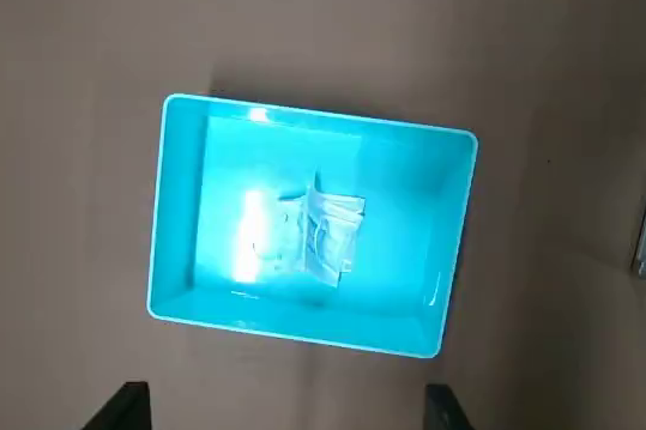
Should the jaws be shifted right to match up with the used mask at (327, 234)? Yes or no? Yes.
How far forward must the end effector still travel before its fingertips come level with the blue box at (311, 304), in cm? The axial distance from the jaws to the blue box at (311, 304) is 43.6 centimeters.
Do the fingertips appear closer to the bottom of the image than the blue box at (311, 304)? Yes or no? Yes.
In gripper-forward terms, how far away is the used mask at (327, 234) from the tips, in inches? In the gripper's forward direction, the gap from the tips to the used mask at (327, 234) measures 16.9 inches.
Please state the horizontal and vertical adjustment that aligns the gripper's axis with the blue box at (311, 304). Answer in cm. To center the blue box at (311, 304) on the tool axis, the gripper moves 0.4 centimeters to the left and 8.8 centimeters down.
